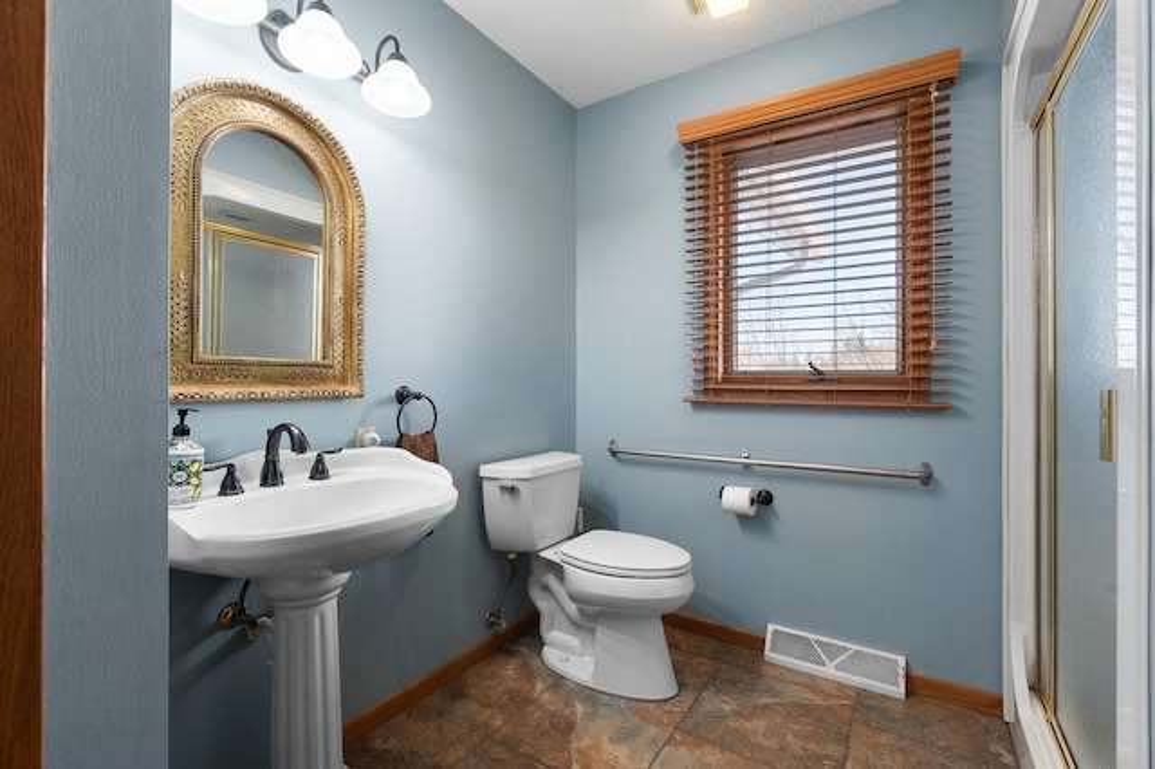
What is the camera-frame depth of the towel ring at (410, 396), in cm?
163.8
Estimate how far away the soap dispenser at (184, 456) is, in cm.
107.4
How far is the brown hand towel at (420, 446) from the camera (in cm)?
162.4
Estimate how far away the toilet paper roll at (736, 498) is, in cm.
196.0
